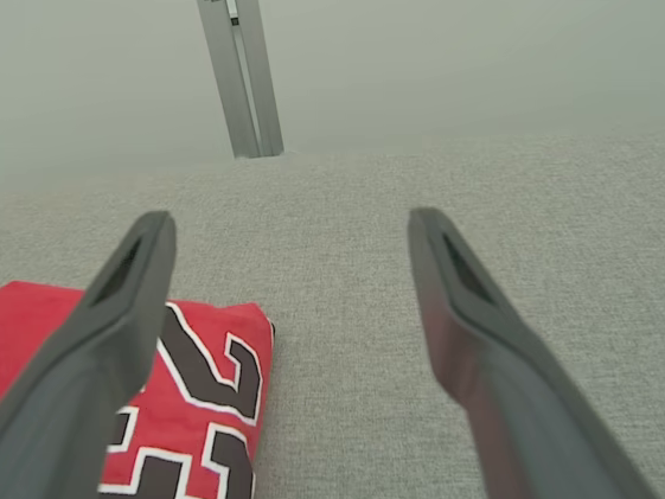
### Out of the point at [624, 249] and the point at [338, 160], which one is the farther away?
The point at [338, 160].

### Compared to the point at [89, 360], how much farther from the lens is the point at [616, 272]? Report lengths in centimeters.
25 cm.

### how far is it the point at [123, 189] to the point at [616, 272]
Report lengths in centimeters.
37 cm.

